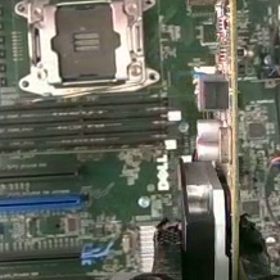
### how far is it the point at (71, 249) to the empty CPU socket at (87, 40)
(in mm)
I'd say 156 mm.

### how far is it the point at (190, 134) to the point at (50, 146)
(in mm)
I'd say 104 mm.

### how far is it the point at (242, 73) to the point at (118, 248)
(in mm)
I'd say 159 mm.

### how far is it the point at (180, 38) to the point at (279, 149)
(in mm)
I'd say 111 mm.

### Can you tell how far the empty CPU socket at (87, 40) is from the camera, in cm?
It's roughly 37.1 cm from the lens.

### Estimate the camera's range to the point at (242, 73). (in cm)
It's roughly 36.9 cm from the lens.

